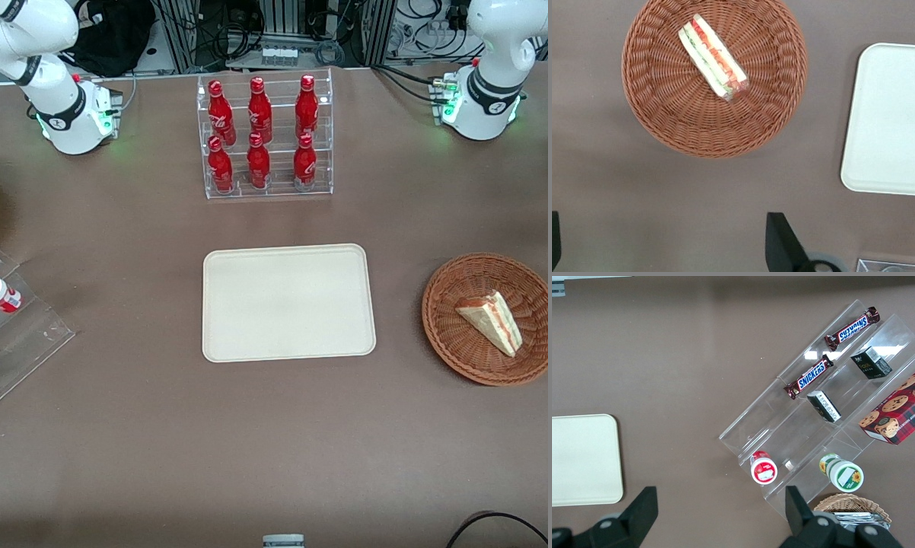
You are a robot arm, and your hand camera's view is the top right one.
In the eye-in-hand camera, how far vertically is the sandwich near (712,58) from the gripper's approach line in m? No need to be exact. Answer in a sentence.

Relative to where the jaws point in the wrist view, the sandwich near (712,58) is 0.06 m up.

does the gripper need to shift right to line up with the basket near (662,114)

no

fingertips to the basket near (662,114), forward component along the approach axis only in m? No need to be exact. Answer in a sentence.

In the pointing direction, the distance still to close between the jaws and the basket near (662,114) is 0.45 m.

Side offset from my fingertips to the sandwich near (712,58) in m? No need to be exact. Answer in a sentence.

Taken left-right from the claw, the sandwich near (712,58) is located 0.04 m to the right.

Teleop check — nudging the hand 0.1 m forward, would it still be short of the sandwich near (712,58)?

yes

